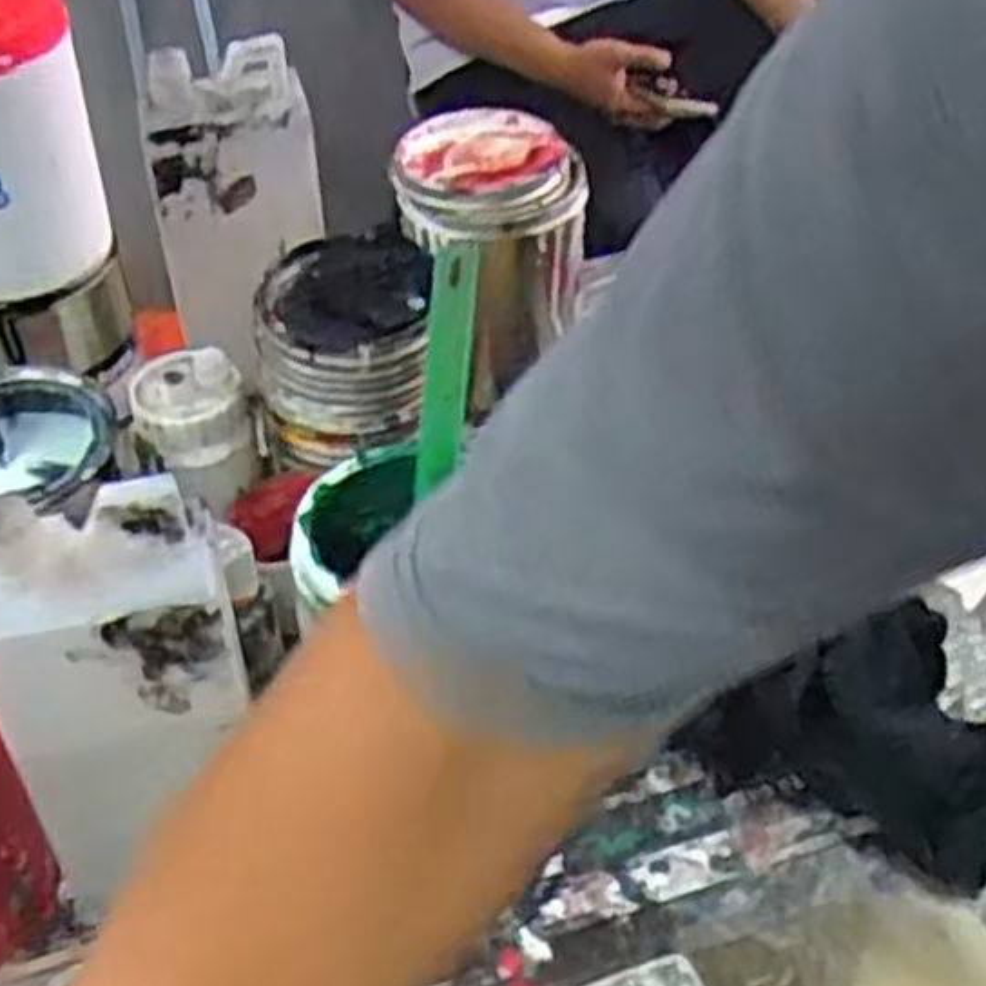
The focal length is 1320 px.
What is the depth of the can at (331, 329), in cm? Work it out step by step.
Edges: (327, 236), (327, 468)
Real span ~ 12.7 cm
Apparent span = 468 - 236 = 232 px
Depth = focal length * real span / apparent span = 1320 * 12.7 / 232 = 72.3 cm
